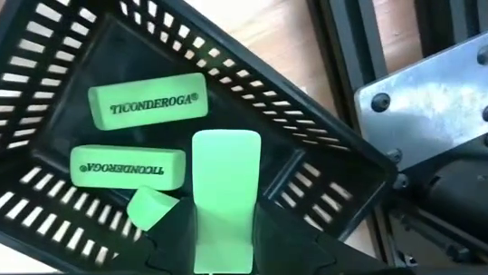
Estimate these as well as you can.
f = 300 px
**Question:** I want to know how far the bright green eraser block located at (224, 149) is from the camera. Answer in centimeters. Tell me briefly.
**Answer:** Around 9.5 centimetres.

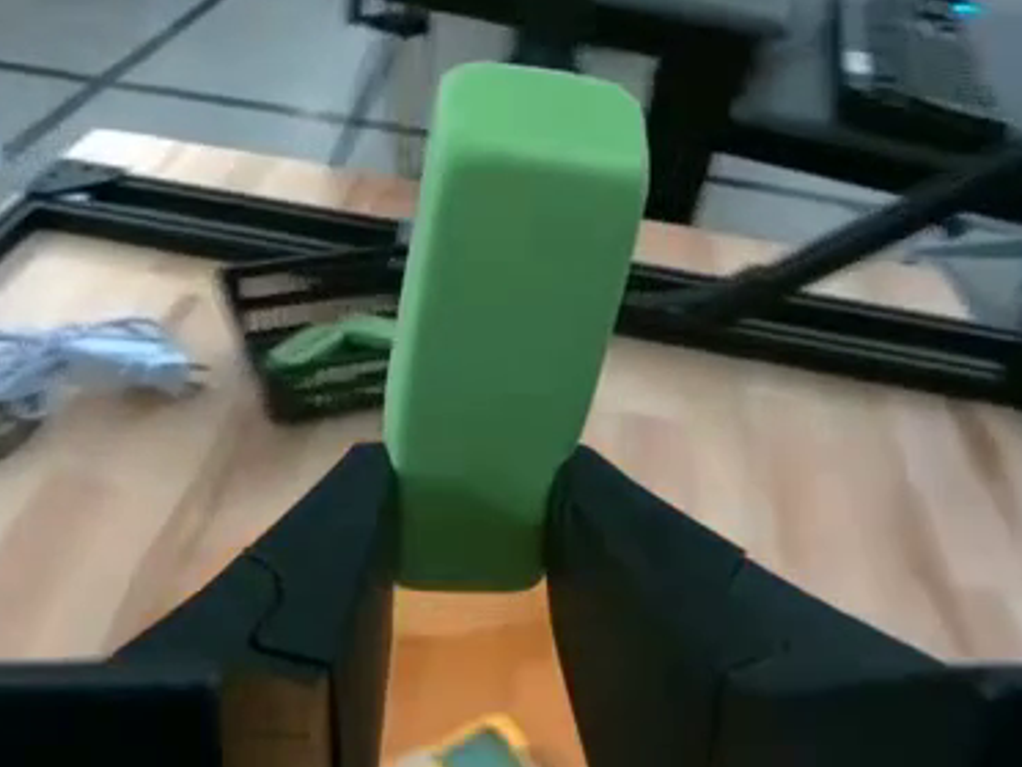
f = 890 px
**Question:** I want to know how far the black basket is from the camera. Answer in centimeters. Tell me briefly.
**Answer:** Around 59.7 centimetres.

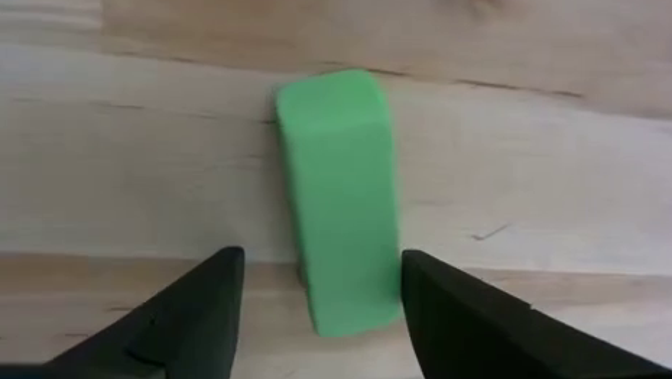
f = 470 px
**Question:** I want to know how far the green eraser is from the camera. Answer in centimeters. Tell me briefly.
**Answer:** Around 8.7 centimetres.

